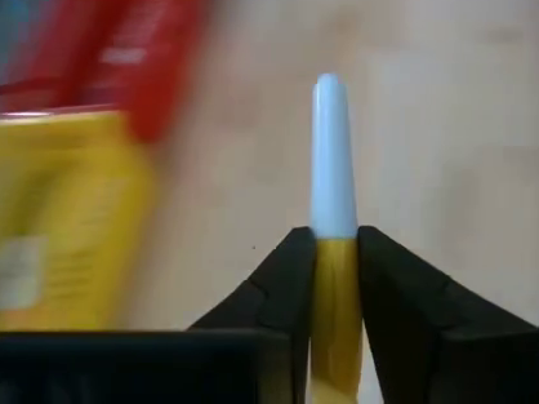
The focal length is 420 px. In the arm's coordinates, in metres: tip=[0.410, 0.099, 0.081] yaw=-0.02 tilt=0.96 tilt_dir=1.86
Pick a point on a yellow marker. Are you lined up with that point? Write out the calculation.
Yellow marker: at (333, 198)
Spot straight below the gripper: (337, 248)
Offset right in the image ≈ 0.003 m
Offset up in the image ≈ 0.009 m
Image right, in the arm's axes = (cos(yaw), sin(yaw)) = (cos(-0.02), sin(-0.02)) = (1.000, -0.020)
Image up, in the arm's axes = (-sin(yaw), cos(yaw)) = (0.020, 1.000)
Move = offset right × image right + offset up × image up = 0.003 × (1.000, -0.020) + 0.009 × (0.020, 1.000) = (0.003, 0.009) m
Goal = tip + move = (0.410, 0.099) + (0.003, 0.009) = (0.413, 0.108) m
Length of the move = √(0.003² + 0.009²) = 0.009 m
Lined up (within 0.02 m)? 0.009 < 0.02, so yes
